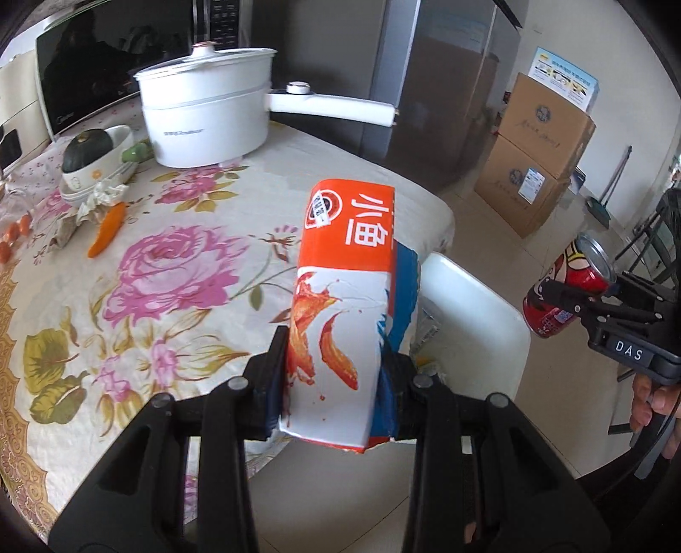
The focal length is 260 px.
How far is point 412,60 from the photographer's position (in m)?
0.35

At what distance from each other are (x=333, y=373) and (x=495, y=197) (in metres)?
1.14

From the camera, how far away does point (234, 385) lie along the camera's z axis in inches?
2.94

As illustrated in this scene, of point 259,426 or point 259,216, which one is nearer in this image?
point 259,426

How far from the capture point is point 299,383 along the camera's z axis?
8.9cm

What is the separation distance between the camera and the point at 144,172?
0.35 meters

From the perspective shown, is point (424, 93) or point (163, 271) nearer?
point (163, 271)

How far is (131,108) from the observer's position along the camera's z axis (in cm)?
35.6

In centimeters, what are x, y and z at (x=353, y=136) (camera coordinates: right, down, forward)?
(5.6, -30.6, 55.4)

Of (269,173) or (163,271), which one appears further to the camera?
(269,173)

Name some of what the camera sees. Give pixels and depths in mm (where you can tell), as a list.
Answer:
- squash (90, 153)
- bin (473, 306): 357 mm
- floral-cloth table (128, 298): 212 mm
- white pot (204, 119): 289 mm

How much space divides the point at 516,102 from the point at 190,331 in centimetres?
117.2

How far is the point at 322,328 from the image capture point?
0.10 meters

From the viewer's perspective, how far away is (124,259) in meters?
0.24

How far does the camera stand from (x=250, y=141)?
1.206 feet

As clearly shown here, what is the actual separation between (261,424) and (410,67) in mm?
537

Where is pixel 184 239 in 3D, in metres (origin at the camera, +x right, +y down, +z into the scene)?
(-0.165, -0.032, 0.267)

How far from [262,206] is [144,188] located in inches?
8.38
